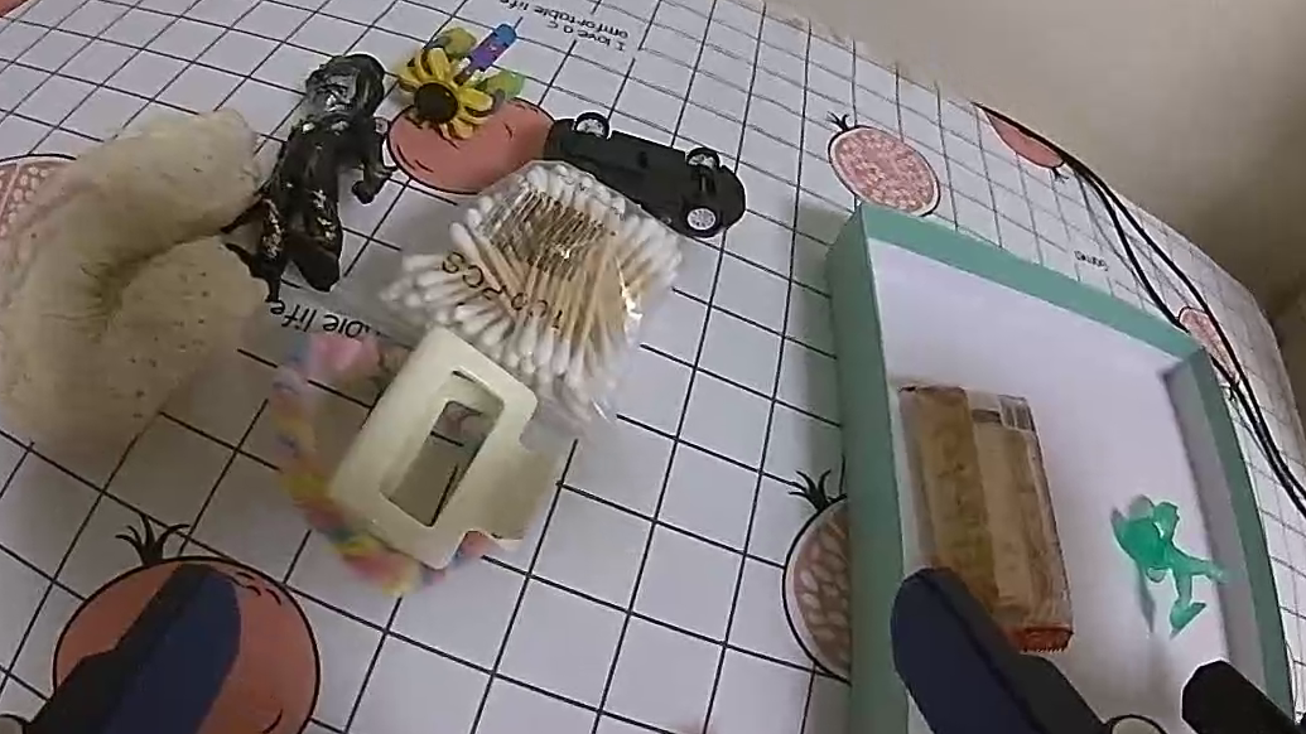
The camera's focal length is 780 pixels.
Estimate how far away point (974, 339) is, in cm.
28.7
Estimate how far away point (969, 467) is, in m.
0.223
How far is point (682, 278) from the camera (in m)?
0.273
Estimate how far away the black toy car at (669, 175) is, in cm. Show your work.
Actual size ≈ 7.1 cm
Opposite edges: (568, 120), (741, 215)
Size in the image = √((741 − 568)² + (215 − 120)²) = 197 px
Distance = focal length × actual size / size in the image = 780 × 7.1 / 197 = 28.1 cm
